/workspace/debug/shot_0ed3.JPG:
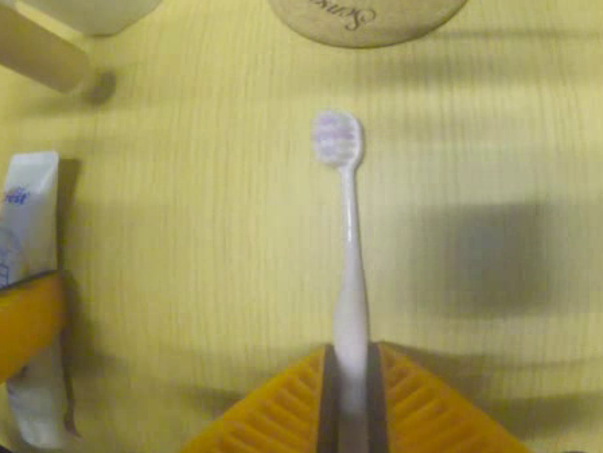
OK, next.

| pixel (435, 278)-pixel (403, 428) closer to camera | pixel (403, 428) |
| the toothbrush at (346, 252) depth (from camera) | 14 cm |
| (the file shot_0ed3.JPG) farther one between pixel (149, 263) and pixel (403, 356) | pixel (149, 263) |
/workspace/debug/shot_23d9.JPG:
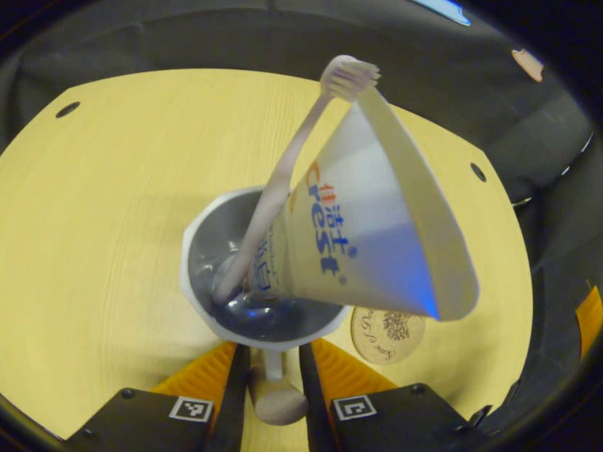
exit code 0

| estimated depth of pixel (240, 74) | 38 cm |
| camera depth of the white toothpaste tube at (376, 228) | 5 cm |
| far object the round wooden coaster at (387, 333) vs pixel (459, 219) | pixel (459, 219) |
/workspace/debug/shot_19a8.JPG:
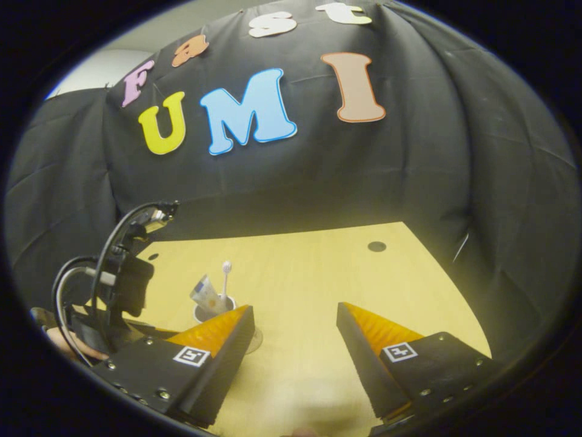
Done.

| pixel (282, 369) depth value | 22 cm |
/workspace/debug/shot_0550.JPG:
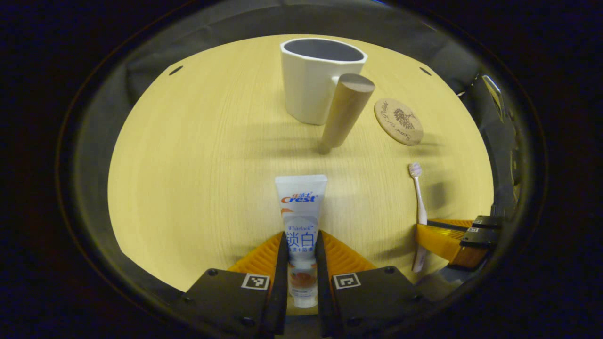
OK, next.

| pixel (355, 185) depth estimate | 15 cm |
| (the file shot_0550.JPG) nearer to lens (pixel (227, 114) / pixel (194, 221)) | pixel (194, 221) |
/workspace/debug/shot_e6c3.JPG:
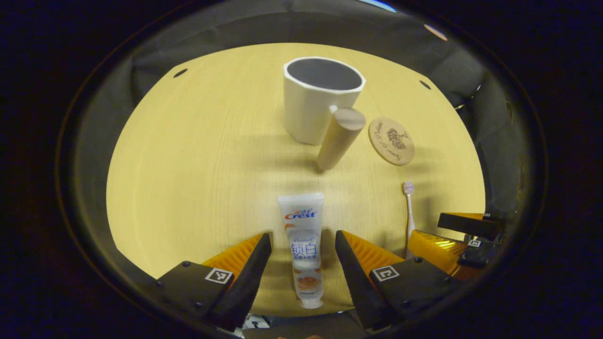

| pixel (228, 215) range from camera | 15 cm |
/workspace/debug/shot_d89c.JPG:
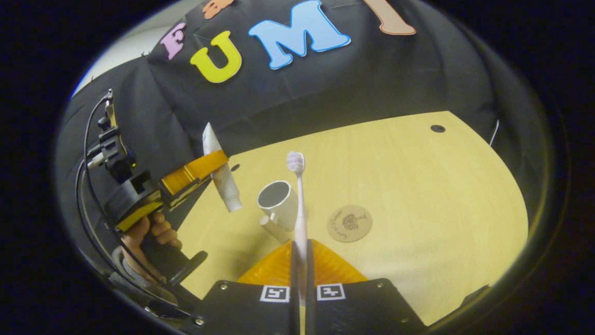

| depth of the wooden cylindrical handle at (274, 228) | 26 cm |
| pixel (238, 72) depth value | 63 cm |
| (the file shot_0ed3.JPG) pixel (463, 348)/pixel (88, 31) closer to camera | pixel (463, 348) |
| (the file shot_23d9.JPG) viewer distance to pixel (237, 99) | 33 cm |
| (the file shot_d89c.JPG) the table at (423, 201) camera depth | 26 cm |
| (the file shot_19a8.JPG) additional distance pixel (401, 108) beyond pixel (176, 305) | 6 cm |
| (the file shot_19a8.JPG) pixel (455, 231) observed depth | 55 cm |
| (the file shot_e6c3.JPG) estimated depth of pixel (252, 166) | 17 cm |
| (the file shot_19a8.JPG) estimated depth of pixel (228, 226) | 78 cm |
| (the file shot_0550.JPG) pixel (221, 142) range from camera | 16 cm |
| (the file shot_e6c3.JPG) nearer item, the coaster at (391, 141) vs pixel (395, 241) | pixel (395, 241) |
